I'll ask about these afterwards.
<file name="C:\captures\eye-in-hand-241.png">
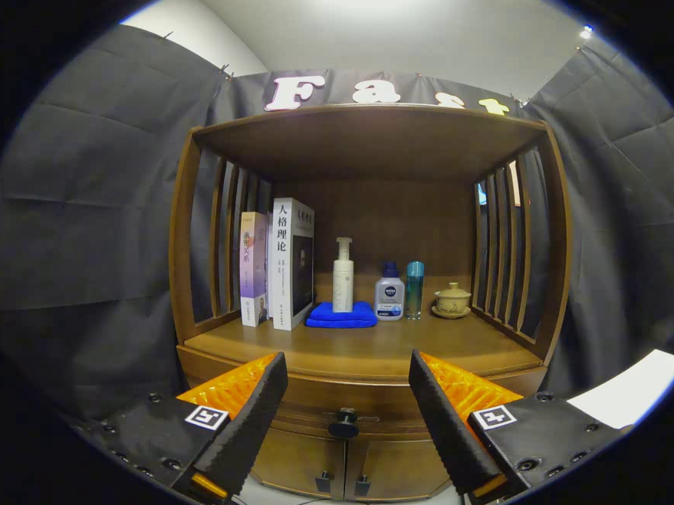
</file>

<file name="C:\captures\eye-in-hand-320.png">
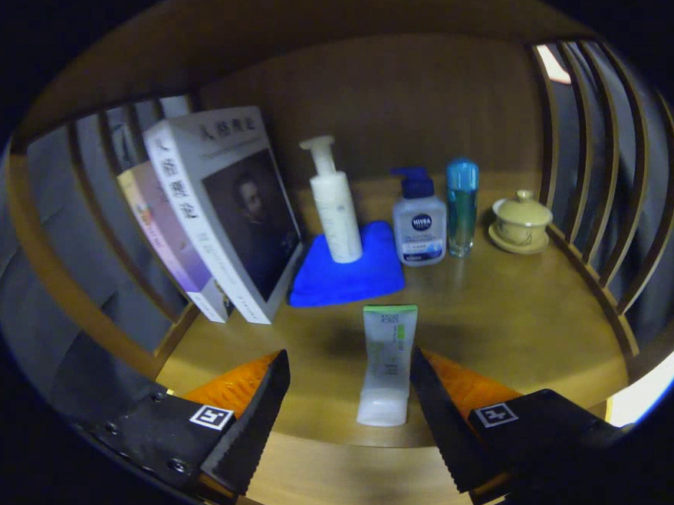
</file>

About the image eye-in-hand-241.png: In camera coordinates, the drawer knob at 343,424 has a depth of 23.6 centimeters.
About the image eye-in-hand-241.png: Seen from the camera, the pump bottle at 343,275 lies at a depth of 52.9 centimeters.
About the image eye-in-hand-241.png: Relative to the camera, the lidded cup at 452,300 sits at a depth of 48.6 centimeters.
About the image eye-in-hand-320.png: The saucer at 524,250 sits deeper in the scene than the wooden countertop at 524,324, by 6.8 centimeters.
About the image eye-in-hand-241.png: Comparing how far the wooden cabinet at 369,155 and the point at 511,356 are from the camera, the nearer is the point at 511,356.
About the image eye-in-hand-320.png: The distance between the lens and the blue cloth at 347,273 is 30.1 centimeters.
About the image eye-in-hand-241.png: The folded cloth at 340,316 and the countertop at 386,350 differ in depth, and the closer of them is the countertop.
